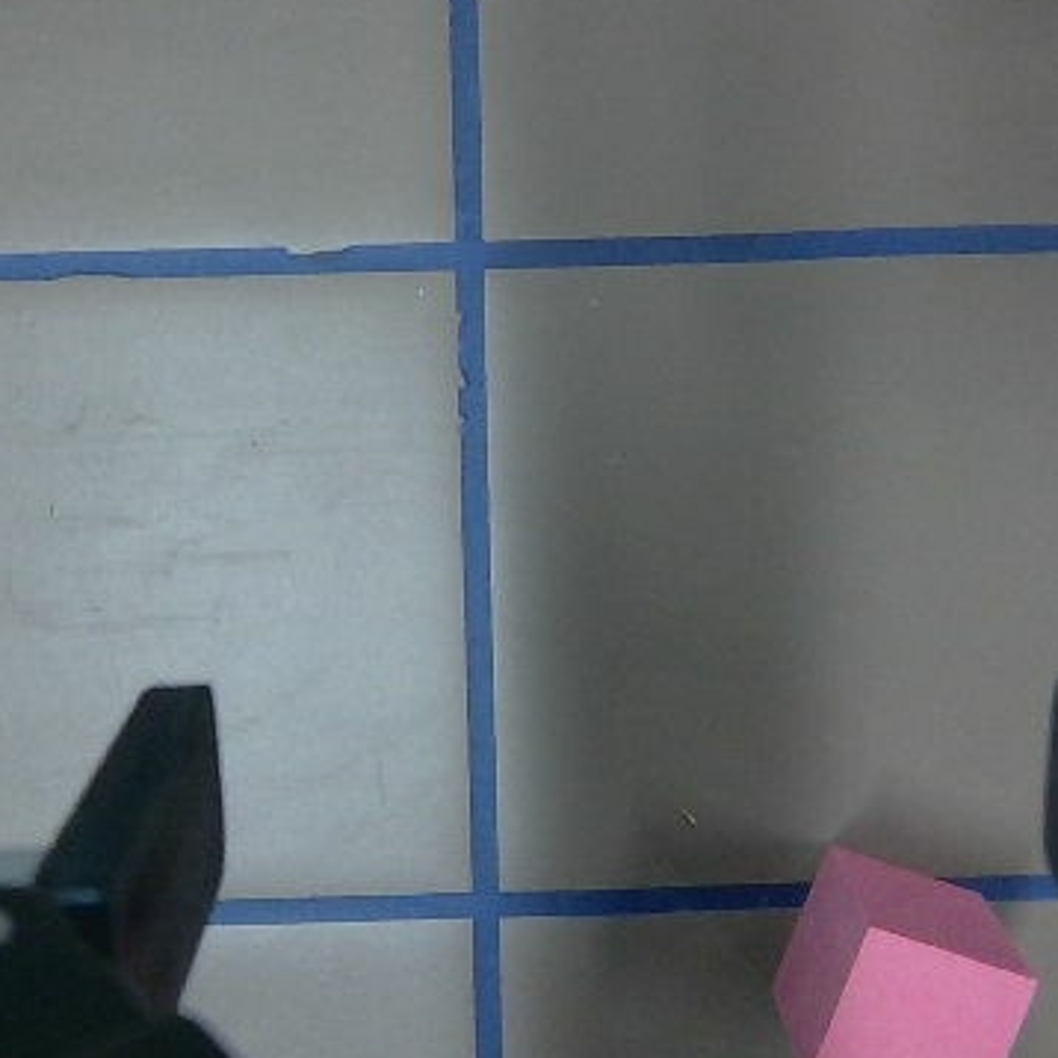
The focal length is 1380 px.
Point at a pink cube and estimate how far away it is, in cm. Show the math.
Location: (905, 985)
Endpoints: (788, 954), (1017, 1033)
Size in pixels = √((1017 − 788)² + (1033 − 954)²) = 242 px
True size ≈ 7.9 cm
Depth = focal length × true size ÷ size in pixels = 1380 × 7.9 ÷ 242 = 45.0 cm
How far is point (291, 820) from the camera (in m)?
0.499
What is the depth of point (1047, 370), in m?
0.485
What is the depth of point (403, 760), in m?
0.497
